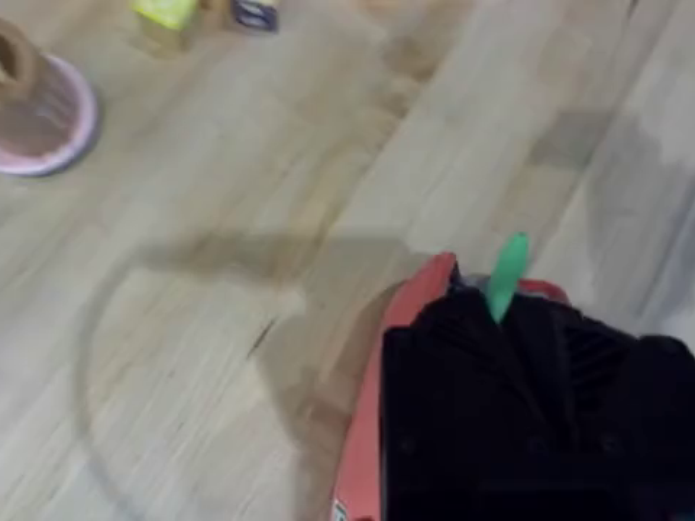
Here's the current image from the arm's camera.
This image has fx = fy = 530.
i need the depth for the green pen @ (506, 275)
0.182 meters
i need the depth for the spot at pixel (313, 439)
0.338 meters
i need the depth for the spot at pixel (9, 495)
0.312 meters
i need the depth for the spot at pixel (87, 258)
0.339 meters
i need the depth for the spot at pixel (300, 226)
0.359 meters
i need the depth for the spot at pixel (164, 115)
0.361 meters
